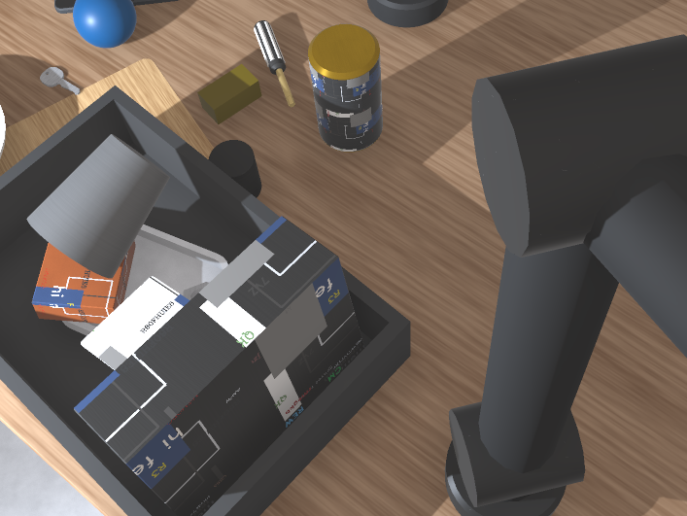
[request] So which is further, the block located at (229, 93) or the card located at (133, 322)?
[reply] block
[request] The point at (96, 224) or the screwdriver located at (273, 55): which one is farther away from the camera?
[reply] screwdriver located at (273, 55)
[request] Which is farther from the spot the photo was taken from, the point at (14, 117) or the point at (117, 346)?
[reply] point at (14, 117)
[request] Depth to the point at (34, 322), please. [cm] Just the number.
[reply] 83.9
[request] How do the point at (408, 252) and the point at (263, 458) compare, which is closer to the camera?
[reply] point at (263, 458)
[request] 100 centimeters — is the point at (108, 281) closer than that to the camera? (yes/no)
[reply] Yes
